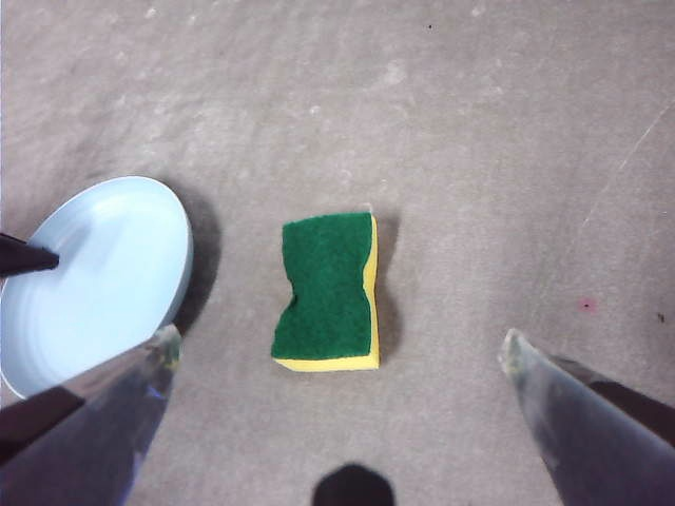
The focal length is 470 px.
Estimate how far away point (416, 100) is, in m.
0.388
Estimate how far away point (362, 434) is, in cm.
29.3
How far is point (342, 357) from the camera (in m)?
0.284
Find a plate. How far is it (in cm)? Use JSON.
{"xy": [120, 236], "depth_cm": 43.2}
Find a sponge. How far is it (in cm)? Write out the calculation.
Position in the image: (327, 329)
Endpoints: (324, 216), (324, 370)
Apparent size = 370 - 216 = 154 px
True size ≈ 10.2 cm
Distance from the camera = focal length * true size / apparent size = 470 * 10.2 / 154 = 31.1 cm
